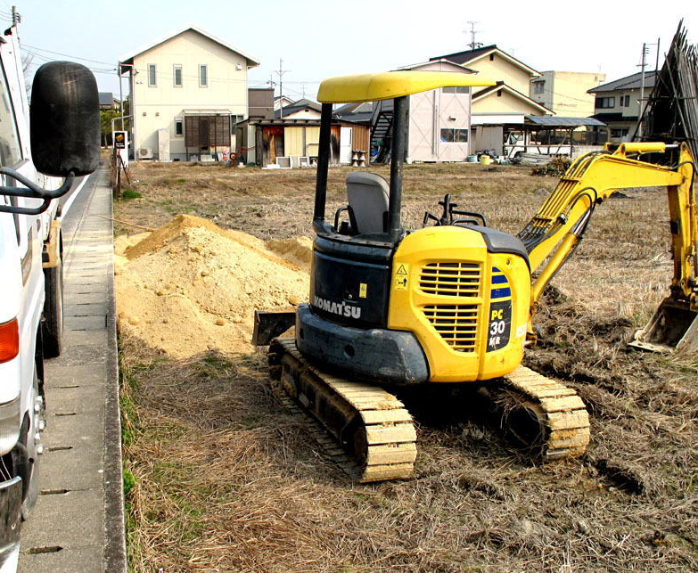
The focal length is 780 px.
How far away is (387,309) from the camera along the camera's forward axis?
5039 mm

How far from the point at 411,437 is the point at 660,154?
438 centimetres

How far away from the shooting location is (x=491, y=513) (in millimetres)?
4498

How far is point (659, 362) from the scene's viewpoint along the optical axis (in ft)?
23.5

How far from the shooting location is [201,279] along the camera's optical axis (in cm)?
943

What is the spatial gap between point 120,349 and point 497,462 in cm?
400

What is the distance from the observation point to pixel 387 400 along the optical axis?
5.04 m

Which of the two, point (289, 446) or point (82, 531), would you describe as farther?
point (289, 446)

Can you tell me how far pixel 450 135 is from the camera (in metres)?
41.8

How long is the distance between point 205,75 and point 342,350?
42.8 m

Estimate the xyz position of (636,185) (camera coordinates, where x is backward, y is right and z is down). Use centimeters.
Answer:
(-686, 256, -90)

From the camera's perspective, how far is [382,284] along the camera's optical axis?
501 centimetres

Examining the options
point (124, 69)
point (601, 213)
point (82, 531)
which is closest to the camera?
point (82, 531)

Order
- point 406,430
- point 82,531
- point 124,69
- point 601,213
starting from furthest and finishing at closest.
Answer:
point 124,69
point 601,213
point 406,430
point 82,531

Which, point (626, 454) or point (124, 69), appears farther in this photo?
point (124, 69)

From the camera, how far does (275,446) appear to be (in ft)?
17.8

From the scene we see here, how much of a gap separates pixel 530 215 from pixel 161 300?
480 inches

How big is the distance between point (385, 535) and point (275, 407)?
2.16m

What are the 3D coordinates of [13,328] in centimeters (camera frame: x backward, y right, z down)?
(-283, -121, 15)

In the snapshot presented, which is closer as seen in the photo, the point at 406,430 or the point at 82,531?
the point at 82,531

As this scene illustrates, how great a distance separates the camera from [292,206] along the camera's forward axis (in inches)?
837

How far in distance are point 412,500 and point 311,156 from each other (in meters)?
37.0

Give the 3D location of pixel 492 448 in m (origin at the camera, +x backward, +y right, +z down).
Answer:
(-5.42, 1.00, 1.13)
